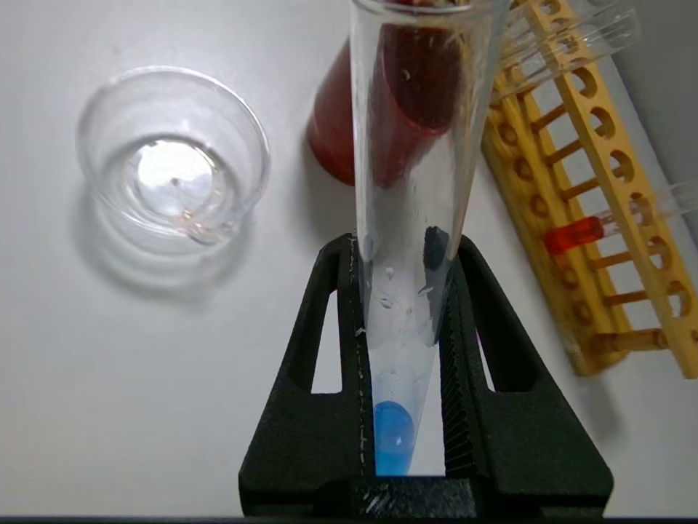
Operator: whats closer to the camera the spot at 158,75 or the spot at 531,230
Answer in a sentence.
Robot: In this photo, of the spot at 158,75 and the spot at 531,230, the one closer to the camera is the spot at 158,75.
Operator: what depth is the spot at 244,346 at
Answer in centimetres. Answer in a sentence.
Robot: The spot at 244,346 sits 26.1 centimeters from the camera.
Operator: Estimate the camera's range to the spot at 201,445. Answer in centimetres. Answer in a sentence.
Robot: From where the picture was taken, the spot at 201,445 is about 24.0 centimeters away.
